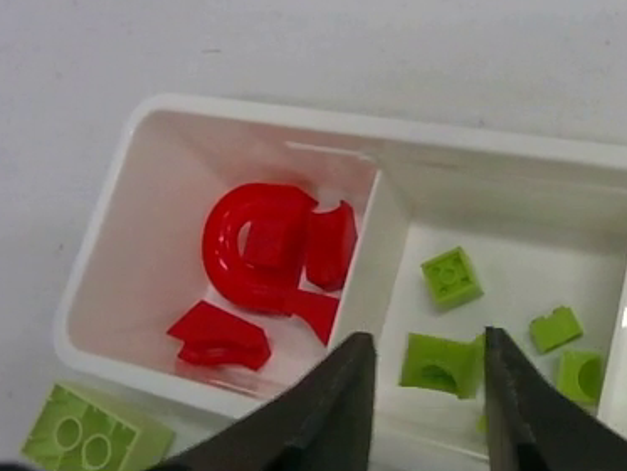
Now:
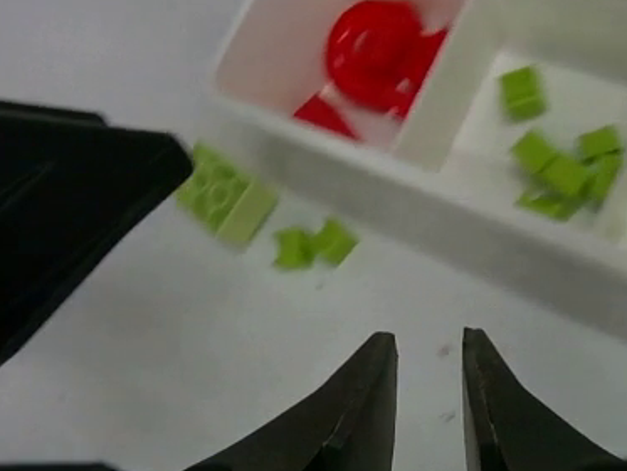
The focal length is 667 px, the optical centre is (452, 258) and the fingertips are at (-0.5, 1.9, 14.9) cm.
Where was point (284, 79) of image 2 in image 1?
[155, 303]
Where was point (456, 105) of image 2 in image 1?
[376, 299]
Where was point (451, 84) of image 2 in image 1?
[367, 282]
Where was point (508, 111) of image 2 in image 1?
[440, 302]
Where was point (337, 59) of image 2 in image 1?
[218, 257]
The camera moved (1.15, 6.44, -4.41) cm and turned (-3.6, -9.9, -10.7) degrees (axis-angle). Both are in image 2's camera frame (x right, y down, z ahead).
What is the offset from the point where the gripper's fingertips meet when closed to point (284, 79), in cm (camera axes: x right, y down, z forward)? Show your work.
In image 1: (155, 303)
Lens distortion: small
Corrected for the turn = (155, 303) rotated by (3.6, 9.9, 10.7) degrees = (285, 217)
Parallax in y = 217 - 79 = 138 px
Pixels from centre = 217 - 258 = -41 px
Depth = (focal length × move down - pixels from centre × move ahead) / parallax = (667 × 6.44 - (-41) × (-4.41)) / 138 = (4295.48 - 180.81) / 138 = 4114.67 / 138 = 29.8 cm
Right of the camera = (x - centre x) × depth / focal length = (284 - 452) × 29.8 / 667 = -7.5 cm
Down from the camera = (y - centre y) × depth / focal length = (79 - 258) × 29.8 / 667 = -8.0 cm
Offset = (right, down, depth) - fingertips = (-7.5, -8.0, 29.8) - (-0.5, 1.9, 14.9) = (-7.0, -9.9, 14.9) cm
Between the fingers? no
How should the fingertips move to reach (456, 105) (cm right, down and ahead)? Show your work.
In image 1: (376, 299)
Lens distortion: small
Corrected for the turn = (376, 299) rotated by (3.6, 9.9, 10.7) degrees = (489, 253)
Parallax in y = 253 - 105 = 148 px
Pixels from centre = 253 - 258 = -5 px
Depth = (focal length × move down - pixels from centre × move ahead) / parallax = (667 × 6.44 - (-5) × (-4.41)) / 148 = (4295.48 - 22.05) / 148 = 4273.43 / 148 = 28.9 cm
Right of the camera = (x - centre x) × depth / focal length = (456 - 452) × 28.9 / 667 = 0.2 cm
Down from the camera = (y - centre y) × depth / focal length = (105 - 258) × 28.9 / 667 = -6.6 cm
Offset = (right, down, depth) - fingertips = (0.2, -6.6, 28.9) - (-0.5, 1.9, 14.9) = (0.7, -8.5, 14.0) cm
Between the fingers? no
